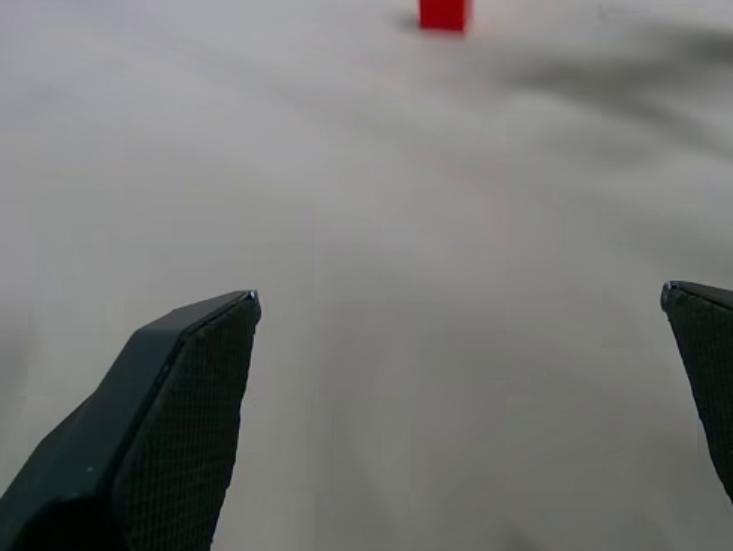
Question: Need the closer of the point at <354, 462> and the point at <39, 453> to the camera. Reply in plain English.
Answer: Closer: the point at <39, 453>

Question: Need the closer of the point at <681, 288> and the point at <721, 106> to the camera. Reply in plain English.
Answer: Closer: the point at <681, 288>

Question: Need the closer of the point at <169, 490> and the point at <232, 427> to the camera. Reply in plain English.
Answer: Closer: the point at <169, 490>

